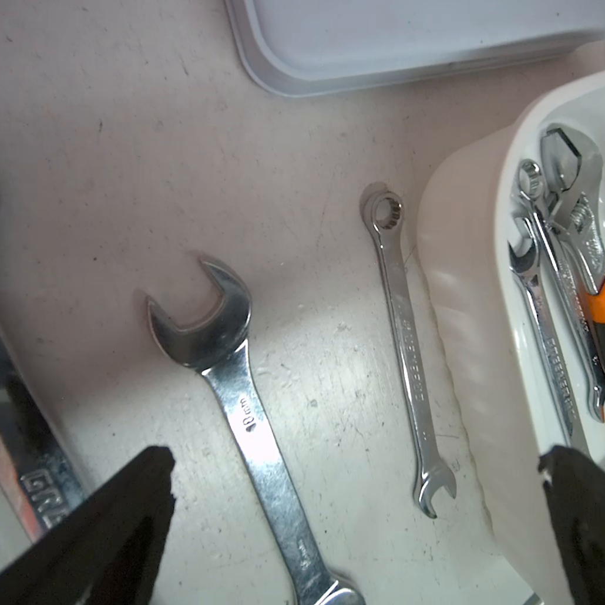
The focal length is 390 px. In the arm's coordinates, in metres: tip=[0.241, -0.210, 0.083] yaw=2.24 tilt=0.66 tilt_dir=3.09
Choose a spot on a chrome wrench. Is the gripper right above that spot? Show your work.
Chrome wrench: at (206, 345)
Where the gripper would land: (276, 383)
Error right in the picture ≈ -0.027 m
Error up in the picture ≈ 0.017 m
Picture right, in the arm's axes = (cos(yaw), sin(yaw)) = (cos(2.24), sin(2.24)) = (-0.620, 0.784)
Picture up, in the arm's axes = (-sin(yaw), cos(yaw)) = (-0.784, -0.620)
Move = error right × picture right + error up × picture up = -0.027 × (-0.620, 0.784) + 0.017 × (-0.784, -0.620) = (0.003, -0.032) m
Target = tip + move = (0.241, -0.210) + (0.003, -0.032) = (0.244, -0.242) m
Distance to move = √(0.003² + (-0.032)²) = 0.032 m
Lined up (within 0.02 m)? 0.032 ≥ 0.02, so no
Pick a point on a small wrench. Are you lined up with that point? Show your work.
Small wrench: at (382, 208)
Where the gripper would land: (276, 383)
Error right in the picture ≈ 0.048 m
Error up in the picture ≈ 0.068 m
Picture right, in the arm's axes = (cos(yaw), sin(yaw)) = (cos(2.24), sin(2.24)) = (-0.620, 0.784)
Picture up, in the arm's axes = (-sin(yaw), cos(yaw)) = (-0.784, -0.620)
Move = error right × picture right + error up × picture up = 0.048 × (-0.620, 0.784) + 0.068 × (-0.784, -0.620) = (-0.083, -0.005) m
Target = tip + move = (0.241, -0.210) + (-0.083, -0.005) = (0.158, -0.215) m
Distance to move = √((-0.083)² + (-0.005)²) = 0.083 m
Lined up (within 0.02 m)? 0.083 ≥ 0.02, so no
